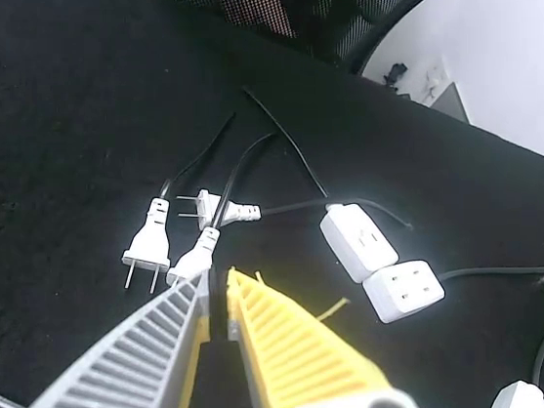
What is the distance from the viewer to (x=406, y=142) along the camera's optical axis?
1.337 feet

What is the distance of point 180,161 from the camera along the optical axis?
289mm

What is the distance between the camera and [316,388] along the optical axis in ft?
0.29

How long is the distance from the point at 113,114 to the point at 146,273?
117mm

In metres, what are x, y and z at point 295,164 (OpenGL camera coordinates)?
(0.017, 0.029, -0.331)

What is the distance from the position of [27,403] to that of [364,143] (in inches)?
11.84

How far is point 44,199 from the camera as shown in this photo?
9.28 inches

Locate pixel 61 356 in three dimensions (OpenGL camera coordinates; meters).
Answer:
(-0.093, -0.068, -0.195)

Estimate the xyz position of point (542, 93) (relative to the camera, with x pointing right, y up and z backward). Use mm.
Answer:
(474, 195, -794)

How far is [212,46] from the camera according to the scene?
379 millimetres

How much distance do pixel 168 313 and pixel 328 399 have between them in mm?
49

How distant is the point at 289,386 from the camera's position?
90 mm

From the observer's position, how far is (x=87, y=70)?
0.30 metres

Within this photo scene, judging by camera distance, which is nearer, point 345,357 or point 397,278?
point 345,357

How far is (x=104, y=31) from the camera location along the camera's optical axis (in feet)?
1.10

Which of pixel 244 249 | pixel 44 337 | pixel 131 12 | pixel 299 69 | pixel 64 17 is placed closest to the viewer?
pixel 44 337

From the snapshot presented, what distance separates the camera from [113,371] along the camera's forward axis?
0.291 feet

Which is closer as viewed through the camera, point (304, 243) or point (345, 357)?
point (345, 357)

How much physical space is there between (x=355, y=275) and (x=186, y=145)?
0.459 ft

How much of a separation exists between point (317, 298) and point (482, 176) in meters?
0.24

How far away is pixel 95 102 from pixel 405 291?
23.0cm

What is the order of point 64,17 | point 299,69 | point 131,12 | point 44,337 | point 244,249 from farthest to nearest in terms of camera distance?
point 299,69 > point 131,12 > point 64,17 > point 244,249 > point 44,337

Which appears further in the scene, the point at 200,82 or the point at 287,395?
the point at 200,82
